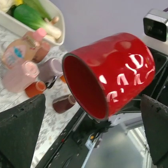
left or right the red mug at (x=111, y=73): right
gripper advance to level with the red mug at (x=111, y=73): 2.4 cm
